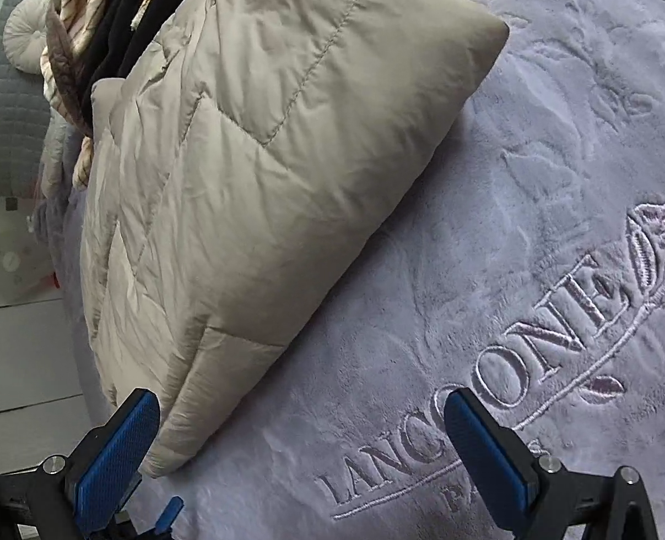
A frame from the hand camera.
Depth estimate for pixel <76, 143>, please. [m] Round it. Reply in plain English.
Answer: It's 0.72 meters away.
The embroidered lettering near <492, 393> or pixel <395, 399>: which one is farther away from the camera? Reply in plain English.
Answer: Pixel <395, 399> is more distant.
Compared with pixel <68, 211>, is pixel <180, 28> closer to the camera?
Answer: yes
